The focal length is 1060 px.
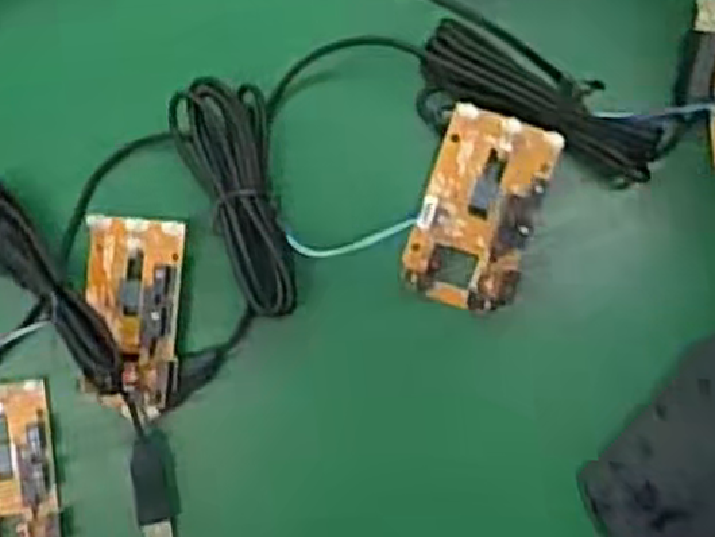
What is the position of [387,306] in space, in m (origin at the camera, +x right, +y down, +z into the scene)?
(0.015, 0.019, 0.540)

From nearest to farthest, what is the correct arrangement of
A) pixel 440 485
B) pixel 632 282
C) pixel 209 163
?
pixel 209 163, pixel 632 282, pixel 440 485

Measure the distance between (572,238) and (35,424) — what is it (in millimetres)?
255

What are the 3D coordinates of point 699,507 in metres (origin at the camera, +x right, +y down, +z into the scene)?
(0.134, 0.094, 0.441)

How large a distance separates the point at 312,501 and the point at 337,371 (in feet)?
0.228

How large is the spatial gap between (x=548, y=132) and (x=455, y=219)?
50mm

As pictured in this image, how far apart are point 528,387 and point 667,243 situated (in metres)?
0.098

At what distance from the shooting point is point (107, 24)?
500 millimetres

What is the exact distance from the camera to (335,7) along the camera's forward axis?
0.504 metres

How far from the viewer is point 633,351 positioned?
498 millimetres

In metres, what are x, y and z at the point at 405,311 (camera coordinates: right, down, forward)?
(0.023, 0.021, 0.539)

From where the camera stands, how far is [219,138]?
431mm

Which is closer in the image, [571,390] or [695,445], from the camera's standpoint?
[695,445]

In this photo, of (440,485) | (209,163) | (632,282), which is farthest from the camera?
(440,485)

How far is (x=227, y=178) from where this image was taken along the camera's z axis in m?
0.430

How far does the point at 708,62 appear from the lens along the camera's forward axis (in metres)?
0.431

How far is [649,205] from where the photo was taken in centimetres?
47.7

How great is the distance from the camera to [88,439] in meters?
0.531

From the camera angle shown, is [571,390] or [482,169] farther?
[571,390]

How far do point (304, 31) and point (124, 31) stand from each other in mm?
87

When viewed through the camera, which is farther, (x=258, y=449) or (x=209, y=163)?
(x=258, y=449)

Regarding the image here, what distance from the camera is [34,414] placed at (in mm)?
454

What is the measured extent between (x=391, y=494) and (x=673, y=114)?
238 mm
